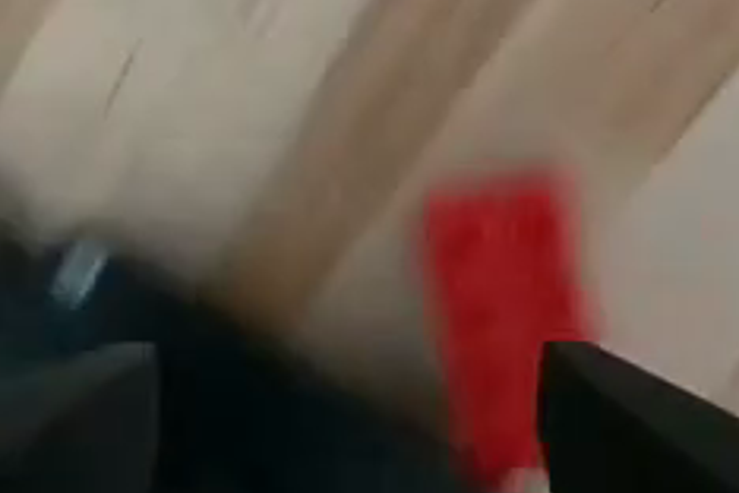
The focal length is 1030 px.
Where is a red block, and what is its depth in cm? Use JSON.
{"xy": [510, 308], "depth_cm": 22.1}
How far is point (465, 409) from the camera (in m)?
0.225
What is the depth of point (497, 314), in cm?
22.1
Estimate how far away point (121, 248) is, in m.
0.243
